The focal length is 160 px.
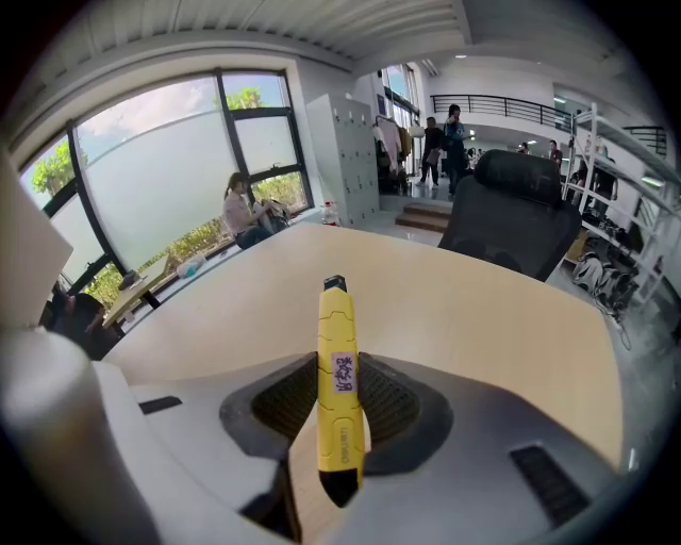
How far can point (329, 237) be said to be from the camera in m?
0.42

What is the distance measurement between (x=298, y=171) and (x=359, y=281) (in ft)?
7.42

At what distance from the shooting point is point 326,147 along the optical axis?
1511 mm

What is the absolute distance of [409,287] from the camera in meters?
0.24

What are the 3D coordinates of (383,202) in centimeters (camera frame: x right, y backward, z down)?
(69.8, -237.8, -122.5)

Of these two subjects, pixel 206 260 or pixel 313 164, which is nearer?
pixel 206 260

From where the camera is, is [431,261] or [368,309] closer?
[368,309]

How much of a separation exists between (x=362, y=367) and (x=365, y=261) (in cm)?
23.7

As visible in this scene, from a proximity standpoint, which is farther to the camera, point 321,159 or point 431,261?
point 321,159

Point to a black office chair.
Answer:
(520, 212)

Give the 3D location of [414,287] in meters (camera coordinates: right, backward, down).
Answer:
(0.114, -0.234, 0.012)

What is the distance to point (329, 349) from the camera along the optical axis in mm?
101

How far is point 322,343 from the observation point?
0.339 ft

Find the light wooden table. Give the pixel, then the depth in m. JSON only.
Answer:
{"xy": [480, 310], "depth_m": 0.179}

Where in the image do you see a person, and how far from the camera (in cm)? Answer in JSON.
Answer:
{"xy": [244, 218], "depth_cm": 133.6}

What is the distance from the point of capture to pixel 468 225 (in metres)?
0.49

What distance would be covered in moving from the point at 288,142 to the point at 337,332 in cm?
239.8

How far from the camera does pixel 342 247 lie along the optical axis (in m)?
0.37

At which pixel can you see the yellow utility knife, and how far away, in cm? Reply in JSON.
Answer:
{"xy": [338, 394], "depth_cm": 9.0}

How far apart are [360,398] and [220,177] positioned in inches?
82.54

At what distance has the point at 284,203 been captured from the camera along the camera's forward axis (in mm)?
1980
